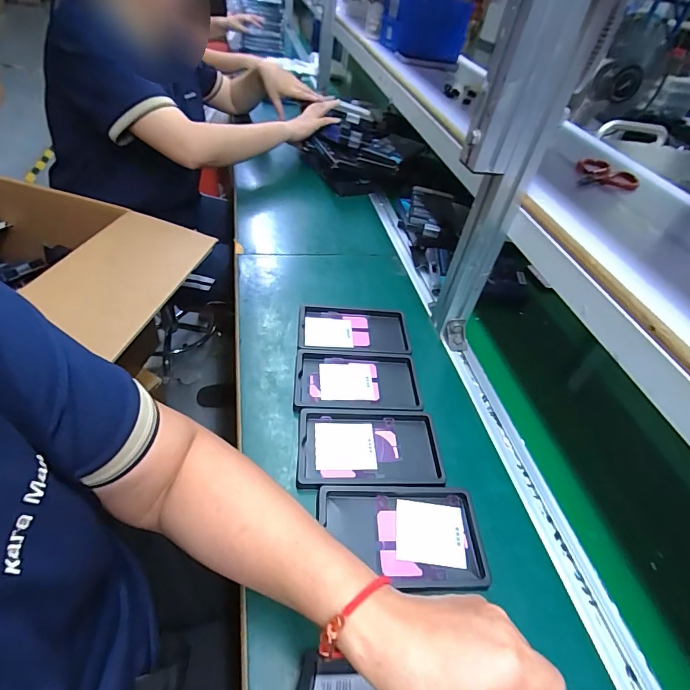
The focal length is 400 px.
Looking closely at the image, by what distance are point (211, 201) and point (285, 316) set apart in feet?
2.510

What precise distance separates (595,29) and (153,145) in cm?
75.4

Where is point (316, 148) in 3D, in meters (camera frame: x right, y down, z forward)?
(-0.065, -0.465, 0.923)

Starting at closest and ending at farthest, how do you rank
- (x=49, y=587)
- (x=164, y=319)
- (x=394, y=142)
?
(x=49, y=587)
(x=394, y=142)
(x=164, y=319)

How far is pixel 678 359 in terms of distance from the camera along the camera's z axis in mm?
309

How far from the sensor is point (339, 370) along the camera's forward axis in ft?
1.759

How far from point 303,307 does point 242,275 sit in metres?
0.125

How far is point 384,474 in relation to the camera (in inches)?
17.18

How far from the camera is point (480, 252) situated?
0.506 meters

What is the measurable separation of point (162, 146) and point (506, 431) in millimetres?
805

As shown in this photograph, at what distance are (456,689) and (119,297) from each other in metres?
0.600

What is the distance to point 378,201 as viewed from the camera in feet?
2.909

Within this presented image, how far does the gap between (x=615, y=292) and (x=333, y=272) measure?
1.390 ft

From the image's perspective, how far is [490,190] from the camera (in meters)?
0.457

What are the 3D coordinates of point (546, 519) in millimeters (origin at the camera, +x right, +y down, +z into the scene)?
(223, 191, 437)

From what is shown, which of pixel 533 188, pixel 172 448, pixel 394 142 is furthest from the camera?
pixel 394 142

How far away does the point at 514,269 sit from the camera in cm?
71.2

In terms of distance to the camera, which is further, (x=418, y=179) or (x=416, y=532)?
(x=418, y=179)

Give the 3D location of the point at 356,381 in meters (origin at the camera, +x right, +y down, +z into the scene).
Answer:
(0.016, 0.046, 0.525)

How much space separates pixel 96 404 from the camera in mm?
268

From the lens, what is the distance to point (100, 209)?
761 millimetres

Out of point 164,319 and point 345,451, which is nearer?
point 345,451

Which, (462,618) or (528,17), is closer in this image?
(462,618)
